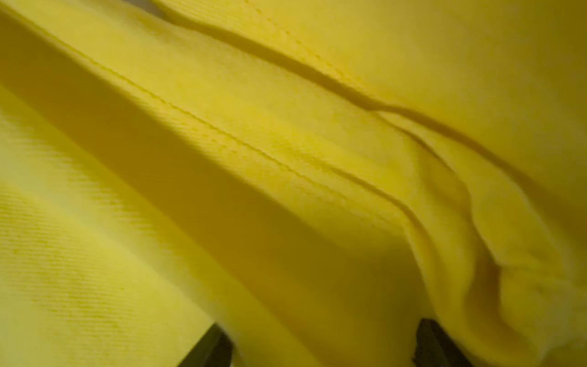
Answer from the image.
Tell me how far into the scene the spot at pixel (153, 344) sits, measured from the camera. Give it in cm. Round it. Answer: 10 centimeters
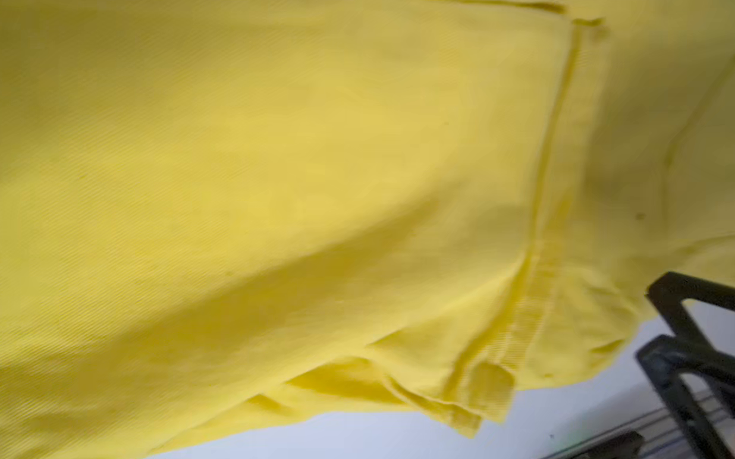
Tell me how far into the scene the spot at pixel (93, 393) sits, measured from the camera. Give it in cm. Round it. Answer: 14 centimeters
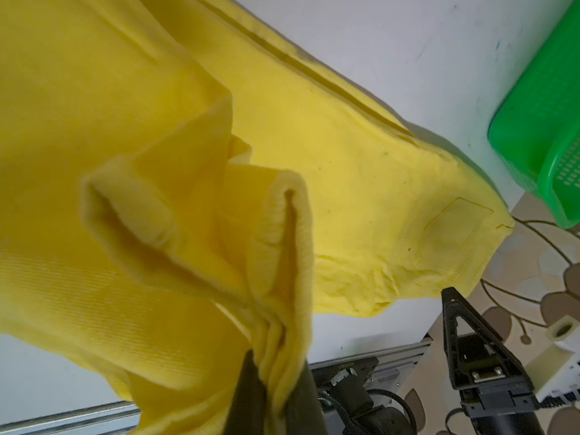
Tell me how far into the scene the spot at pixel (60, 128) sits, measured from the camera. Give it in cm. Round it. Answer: 13 centimeters
